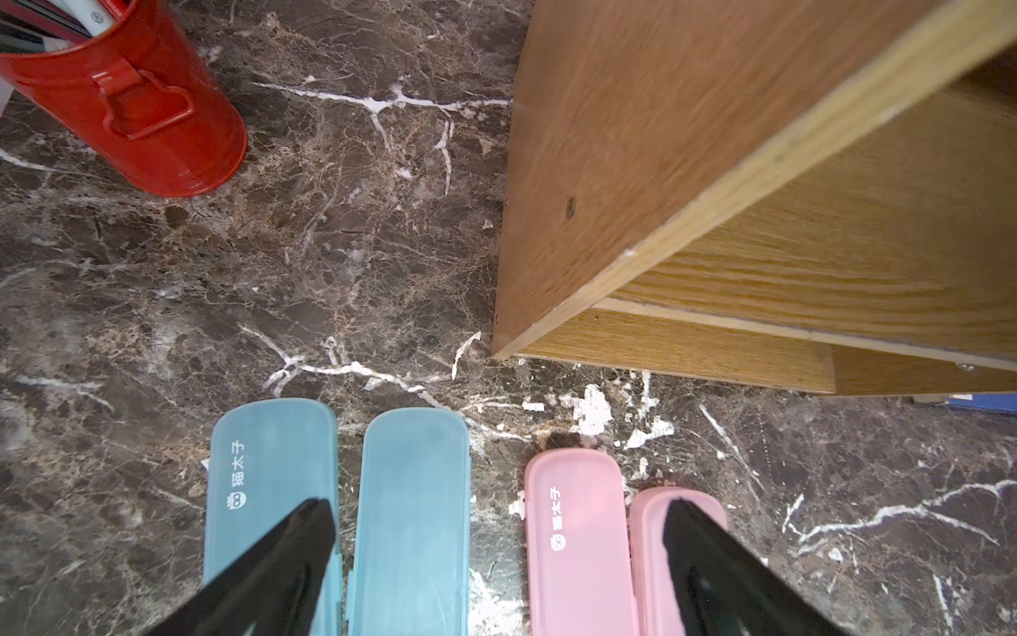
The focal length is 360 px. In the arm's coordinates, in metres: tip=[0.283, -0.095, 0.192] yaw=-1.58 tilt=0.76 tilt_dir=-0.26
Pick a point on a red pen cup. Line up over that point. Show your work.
Red pen cup: pixel (137, 109)
Spot straight below the gripper: (443, 457)
Offset right in the picture ≈ -0.186 m
Offset up in the picture ≈ 0.185 m
Picture right, in the arm's axes = (cos(yaw), sin(yaw)) = (cos(-1.58), sin(-1.58)) = (-0.009, -1.000)
Picture up, in the arm's axes = (-sin(yaw), cos(yaw)) = (1.000, -0.009)
Move = offset right * picture right + offset up * picture up = -0.186 * (-0.009, -1.000) + 0.185 * (1.000, -0.009) = (0.187, 0.184) m
Target = tip + move = (0.283, -0.095) + (0.187, 0.184) = (0.470, 0.089) m
Distance to move = sqrt(0.187^2 + 0.184^2) = 0.262 m
Lined up to begin with (within 0.02 m)? 0.262 >= 0.02, so no
